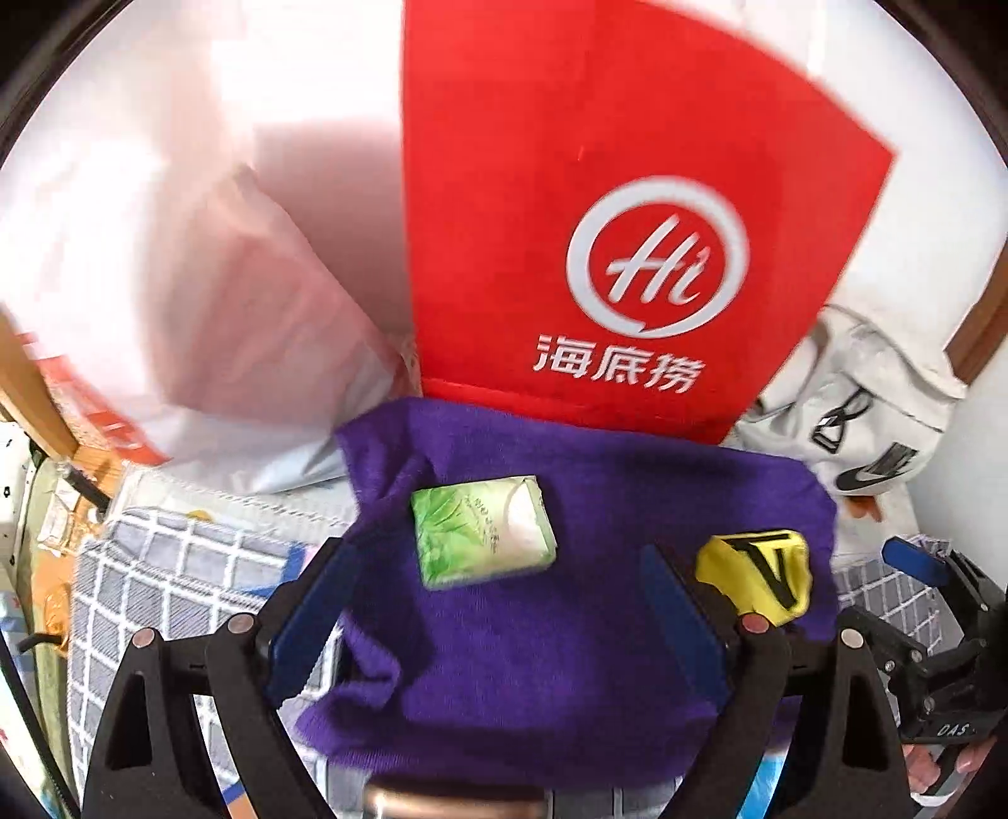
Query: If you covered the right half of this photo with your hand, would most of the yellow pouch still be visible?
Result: No
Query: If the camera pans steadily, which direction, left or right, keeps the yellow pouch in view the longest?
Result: Right
